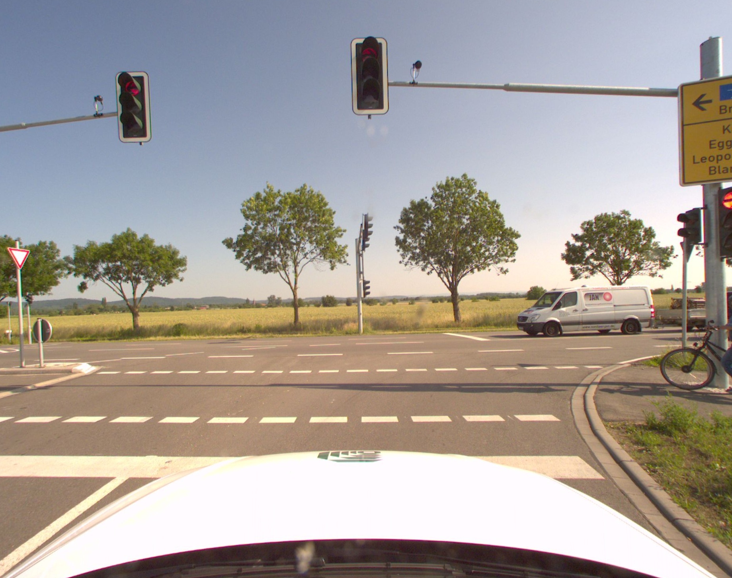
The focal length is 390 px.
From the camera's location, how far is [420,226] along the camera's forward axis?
3257cm

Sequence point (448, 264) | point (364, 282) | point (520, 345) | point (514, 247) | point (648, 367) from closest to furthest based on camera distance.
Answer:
point (648, 367)
point (520, 345)
point (364, 282)
point (514, 247)
point (448, 264)

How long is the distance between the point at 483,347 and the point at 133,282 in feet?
106

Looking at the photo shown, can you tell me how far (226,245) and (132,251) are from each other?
7.79m

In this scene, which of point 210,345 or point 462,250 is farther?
point 462,250

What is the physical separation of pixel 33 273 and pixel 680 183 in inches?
1677

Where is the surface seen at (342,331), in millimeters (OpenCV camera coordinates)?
(-1848, 3119, 28504)

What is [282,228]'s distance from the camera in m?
33.5

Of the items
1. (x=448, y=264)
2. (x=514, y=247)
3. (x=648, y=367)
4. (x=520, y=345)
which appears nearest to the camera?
(x=648, y=367)

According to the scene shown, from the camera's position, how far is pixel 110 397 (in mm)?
6493

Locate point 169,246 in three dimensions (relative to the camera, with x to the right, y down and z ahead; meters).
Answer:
(-18.48, -3.97, 35.28)

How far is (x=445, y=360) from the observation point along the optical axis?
34.8 feet

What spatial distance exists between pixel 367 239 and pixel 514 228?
1880cm

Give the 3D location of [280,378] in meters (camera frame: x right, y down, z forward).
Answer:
(-1.88, 1.93, 8.24)

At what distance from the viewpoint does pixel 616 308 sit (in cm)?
1838

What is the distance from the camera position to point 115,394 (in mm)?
6675

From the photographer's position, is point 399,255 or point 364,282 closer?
point 364,282

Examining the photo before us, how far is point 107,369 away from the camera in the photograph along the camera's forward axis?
986 cm

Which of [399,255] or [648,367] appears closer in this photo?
[648,367]

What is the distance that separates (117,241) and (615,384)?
34.7 m

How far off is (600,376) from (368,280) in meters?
18.0

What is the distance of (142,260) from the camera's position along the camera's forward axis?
3241cm

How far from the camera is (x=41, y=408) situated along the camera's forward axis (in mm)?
5734
